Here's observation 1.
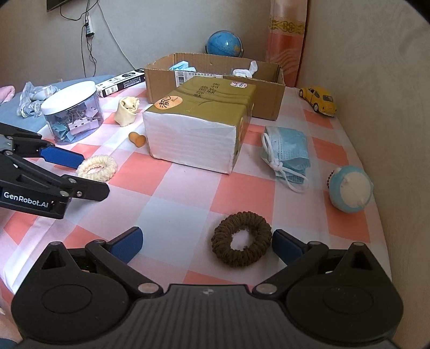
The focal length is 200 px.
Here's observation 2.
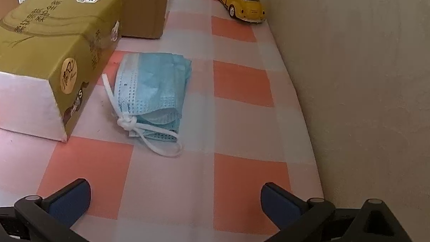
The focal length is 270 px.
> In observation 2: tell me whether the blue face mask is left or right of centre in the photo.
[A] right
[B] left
[B]
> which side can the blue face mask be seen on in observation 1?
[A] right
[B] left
[A]
